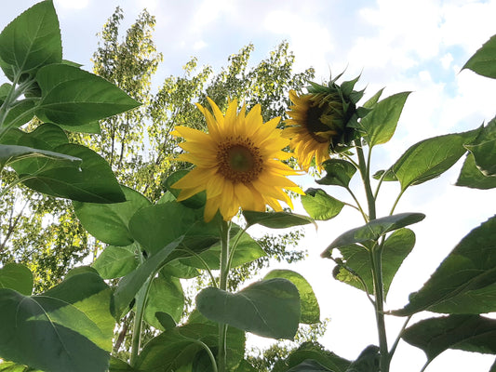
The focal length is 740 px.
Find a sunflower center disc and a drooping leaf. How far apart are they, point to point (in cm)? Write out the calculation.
Sunflower center disc: at (239, 161), depth ~ 109.8 cm
Drooping leaf: at (76, 178), depth ~ 107.9 cm
Difference in the image plane ~ 23.9 cm
Depth difference = 109.8 - 107.9 = 1.9 cm
Distance = sqrt(difference in the image plane**2 + depth difference**2) = sqrt(23.9**2 + 1.9**2) = 24.0 cm
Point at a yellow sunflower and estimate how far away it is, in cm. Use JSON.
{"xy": [235, 162], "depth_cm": 109.7}
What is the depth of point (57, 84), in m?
1.111
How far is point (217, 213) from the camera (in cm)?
106.0
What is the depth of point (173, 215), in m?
1.059
